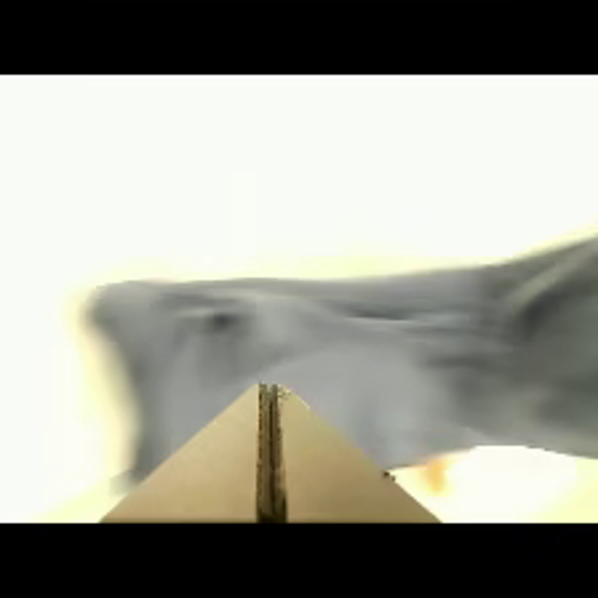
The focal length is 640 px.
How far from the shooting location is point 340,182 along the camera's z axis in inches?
20.16

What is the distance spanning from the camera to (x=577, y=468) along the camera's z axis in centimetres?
61.3

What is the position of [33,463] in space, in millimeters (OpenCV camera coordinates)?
(-158, 99, 414)

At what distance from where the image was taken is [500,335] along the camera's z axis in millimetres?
556

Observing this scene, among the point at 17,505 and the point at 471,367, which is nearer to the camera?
the point at 17,505

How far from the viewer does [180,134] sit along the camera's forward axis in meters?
0.456

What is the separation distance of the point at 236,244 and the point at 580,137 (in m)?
0.385

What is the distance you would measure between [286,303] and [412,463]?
0.172 metres

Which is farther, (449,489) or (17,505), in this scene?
(449,489)

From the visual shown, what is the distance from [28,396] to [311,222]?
0.788 feet

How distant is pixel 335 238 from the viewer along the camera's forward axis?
0.510 metres

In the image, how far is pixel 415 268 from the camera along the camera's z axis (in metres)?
0.541

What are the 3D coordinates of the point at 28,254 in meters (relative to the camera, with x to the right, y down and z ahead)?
(-0.161, -0.035, 0.411)

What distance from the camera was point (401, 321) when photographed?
1.714ft

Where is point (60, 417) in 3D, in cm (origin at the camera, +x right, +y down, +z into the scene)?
(-14.4, 7.1, 42.1)

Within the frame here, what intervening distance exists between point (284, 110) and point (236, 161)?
0.059 m

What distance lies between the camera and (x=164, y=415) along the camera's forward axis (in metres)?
0.442

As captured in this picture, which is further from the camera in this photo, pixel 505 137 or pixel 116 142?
pixel 505 137

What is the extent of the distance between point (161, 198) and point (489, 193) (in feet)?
0.994

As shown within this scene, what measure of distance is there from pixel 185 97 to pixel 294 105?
0.289 feet

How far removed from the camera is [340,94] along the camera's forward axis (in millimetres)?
514
